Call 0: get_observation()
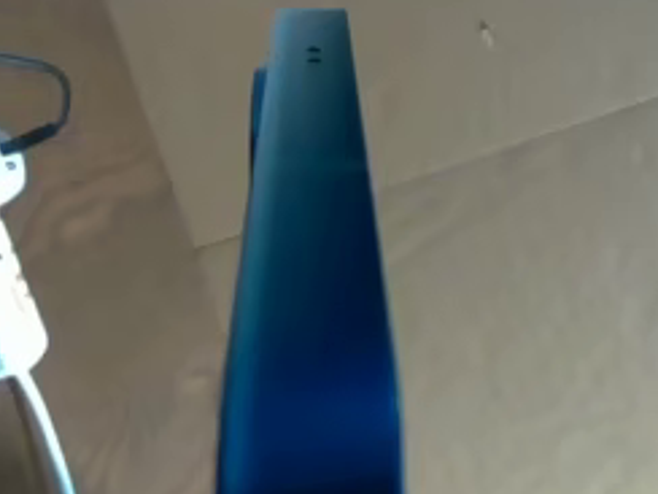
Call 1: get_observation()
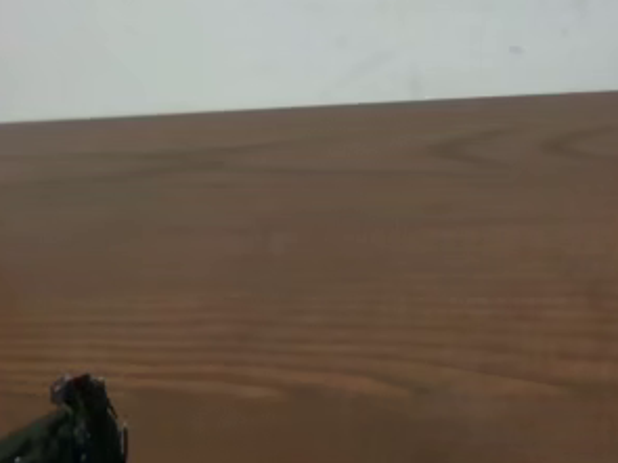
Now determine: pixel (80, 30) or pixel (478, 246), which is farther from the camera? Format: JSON {"answer": "pixel (80, 30)"}
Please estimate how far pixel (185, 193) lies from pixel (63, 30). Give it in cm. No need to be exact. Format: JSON {"answer_cm": 23}
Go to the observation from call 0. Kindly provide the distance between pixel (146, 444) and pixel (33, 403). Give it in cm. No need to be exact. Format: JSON {"answer_cm": 18}
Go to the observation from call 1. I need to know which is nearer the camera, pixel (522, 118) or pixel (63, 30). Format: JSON {"answer": "pixel (522, 118)"}
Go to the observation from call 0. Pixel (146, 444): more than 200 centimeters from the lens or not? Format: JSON {"answer": false}
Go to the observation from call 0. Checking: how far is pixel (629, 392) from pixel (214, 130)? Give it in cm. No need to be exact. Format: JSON {"answer_cm": 51}
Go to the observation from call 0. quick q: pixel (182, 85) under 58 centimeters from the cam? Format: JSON {"answer": false}
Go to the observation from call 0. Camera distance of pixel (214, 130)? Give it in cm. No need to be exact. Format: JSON {"answer_cm": 94}
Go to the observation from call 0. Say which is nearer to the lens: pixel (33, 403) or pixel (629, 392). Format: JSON {"answer": "pixel (33, 403)"}
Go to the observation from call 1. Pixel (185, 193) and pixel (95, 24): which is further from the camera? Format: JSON {"answer": "pixel (95, 24)"}
